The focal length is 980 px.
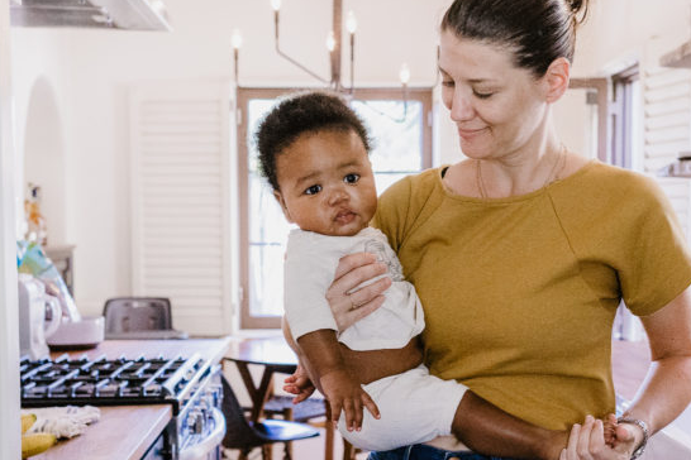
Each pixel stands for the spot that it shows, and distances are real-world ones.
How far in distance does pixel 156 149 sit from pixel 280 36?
0.98 m

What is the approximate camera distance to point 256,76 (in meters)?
5.90

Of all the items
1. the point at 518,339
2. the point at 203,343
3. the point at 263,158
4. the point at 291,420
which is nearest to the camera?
the point at 518,339

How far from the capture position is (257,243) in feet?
20.0

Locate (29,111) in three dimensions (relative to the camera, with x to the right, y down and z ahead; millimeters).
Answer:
(-1772, -659, 5845)

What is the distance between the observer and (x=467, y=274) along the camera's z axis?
1.28 m

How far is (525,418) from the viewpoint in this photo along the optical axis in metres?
1.21

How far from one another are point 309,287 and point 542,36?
454 mm

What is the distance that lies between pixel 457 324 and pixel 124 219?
16.4ft

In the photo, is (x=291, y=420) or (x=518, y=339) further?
(x=291, y=420)

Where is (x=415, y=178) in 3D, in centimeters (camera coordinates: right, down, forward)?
(10, -7, 144)

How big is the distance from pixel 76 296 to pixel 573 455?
17.1ft

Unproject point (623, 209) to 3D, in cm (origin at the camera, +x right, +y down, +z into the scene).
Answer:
(35, -3, 123)

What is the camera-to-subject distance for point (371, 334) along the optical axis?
1.30 meters

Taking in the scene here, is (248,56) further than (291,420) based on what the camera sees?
Yes

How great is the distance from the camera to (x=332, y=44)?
12.6ft

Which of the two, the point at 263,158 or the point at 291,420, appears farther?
the point at 291,420

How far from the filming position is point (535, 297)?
123cm

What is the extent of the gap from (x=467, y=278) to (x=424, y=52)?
4.77 meters

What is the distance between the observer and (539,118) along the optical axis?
4.16ft

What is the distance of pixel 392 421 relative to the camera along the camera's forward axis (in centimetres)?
124

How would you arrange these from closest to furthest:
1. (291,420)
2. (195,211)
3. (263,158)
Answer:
1. (263,158)
2. (291,420)
3. (195,211)

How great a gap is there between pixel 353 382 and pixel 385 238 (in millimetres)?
211
